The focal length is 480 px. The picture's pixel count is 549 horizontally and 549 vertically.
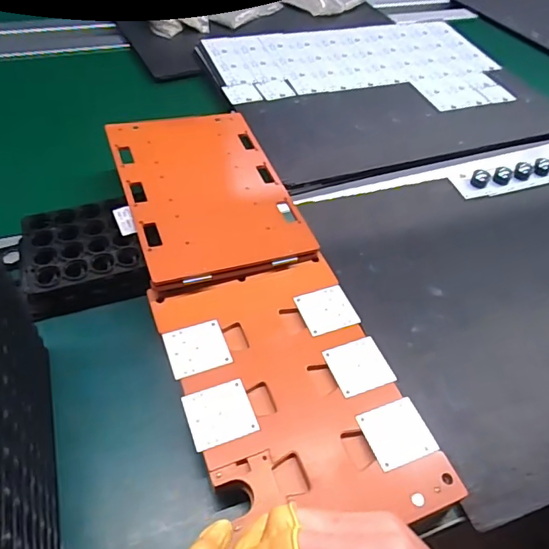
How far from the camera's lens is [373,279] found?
49.8cm

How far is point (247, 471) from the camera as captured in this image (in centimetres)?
33.6

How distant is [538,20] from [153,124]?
2.893 feet

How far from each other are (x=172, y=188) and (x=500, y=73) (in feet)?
1.958

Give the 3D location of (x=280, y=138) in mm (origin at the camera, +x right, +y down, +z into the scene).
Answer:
(8, -180, 633)

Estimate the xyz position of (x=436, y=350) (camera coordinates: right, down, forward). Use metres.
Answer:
(0.152, 0.071, 0.448)

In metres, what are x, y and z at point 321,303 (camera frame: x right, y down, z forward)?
(0.042, 0.026, 0.433)

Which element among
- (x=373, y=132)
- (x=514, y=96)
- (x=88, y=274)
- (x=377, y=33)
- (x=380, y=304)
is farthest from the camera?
(x=377, y=33)

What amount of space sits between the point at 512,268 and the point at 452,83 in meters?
0.375

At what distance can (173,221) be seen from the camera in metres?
0.454

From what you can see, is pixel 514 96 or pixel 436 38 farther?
pixel 436 38

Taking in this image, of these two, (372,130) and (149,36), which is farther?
(149,36)

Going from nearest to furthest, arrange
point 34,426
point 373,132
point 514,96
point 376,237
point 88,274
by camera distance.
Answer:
point 34,426 → point 88,274 → point 376,237 → point 373,132 → point 514,96

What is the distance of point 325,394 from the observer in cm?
37.8

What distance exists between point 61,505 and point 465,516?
11.60 inches

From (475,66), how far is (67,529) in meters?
0.839

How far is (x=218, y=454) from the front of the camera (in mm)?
340

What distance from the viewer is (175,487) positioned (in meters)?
0.360

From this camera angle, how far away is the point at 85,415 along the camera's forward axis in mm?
393

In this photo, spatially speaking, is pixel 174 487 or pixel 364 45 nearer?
pixel 174 487

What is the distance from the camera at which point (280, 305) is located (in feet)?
1.403

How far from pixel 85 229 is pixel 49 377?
0.467 feet

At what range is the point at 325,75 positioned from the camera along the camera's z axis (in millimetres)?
728
